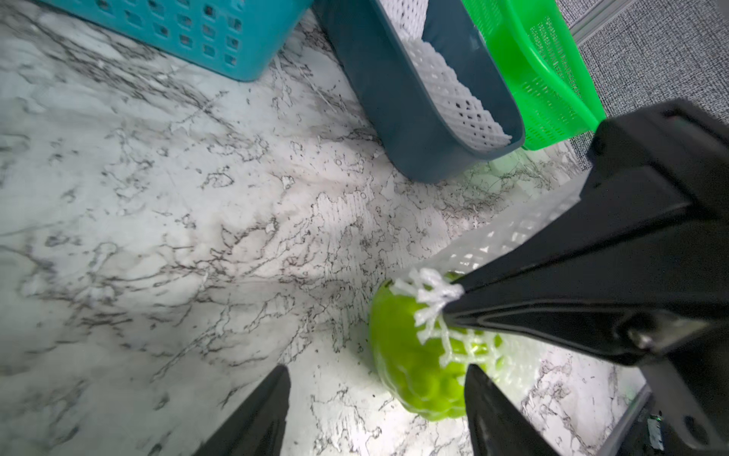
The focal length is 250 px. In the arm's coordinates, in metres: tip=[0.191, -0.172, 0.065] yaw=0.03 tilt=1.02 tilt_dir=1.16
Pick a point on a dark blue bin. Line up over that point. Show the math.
Dark blue bin: at (394, 98)
Where the gripper would land: (313, 368)
Offset right in the image ≈ 0.031 m
Offset up in the image ≈ 0.169 m
Image right, in the arm's axes = (cos(yaw), sin(yaw)) = (cos(0.03), sin(0.03)) = (1.000, 0.030)
Image up, in the arm's axes = (-sin(yaw), cos(yaw)) = (-0.030, 1.000)
Move = offset right × image right + offset up × image up = 0.031 × (1.000, 0.030) + 0.169 × (-0.030, 1.000) = (0.026, 0.170) m
Target = tip + move = (0.191, -0.172) + (0.026, 0.170) = (0.217, -0.002) m
Distance to move = √(0.026² + 0.170²) = 0.172 m
Lined up before moving (within 0.02 m)? 0.172 ≥ 0.02, so no
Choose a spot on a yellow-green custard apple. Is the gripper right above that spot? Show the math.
Yellow-green custard apple: at (414, 367)
Where the gripper would land: (313, 368)
Offset right in the image ≈ 0.025 m
Offset up in the image ≈ 0.002 m
Image right, in the arm's axes = (cos(yaw), sin(yaw)) = (cos(0.03), sin(0.03)) = (1.000, 0.030)
Image up, in the arm's axes = (-sin(yaw), cos(yaw)) = (-0.030, 1.000)
Move = offset right × image right + offset up × image up = 0.025 × (1.000, 0.030) + 0.002 × (-0.030, 1.000) = (0.025, 0.003) m
Target = tip + move = (0.191, -0.172) + (0.025, 0.003) = (0.216, -0.169) m
Distance to move = √(0.025² + 0.003²) = 0.025 m
Lined up (within 0.02 m)? 0.025 ≥ 0.02, so no
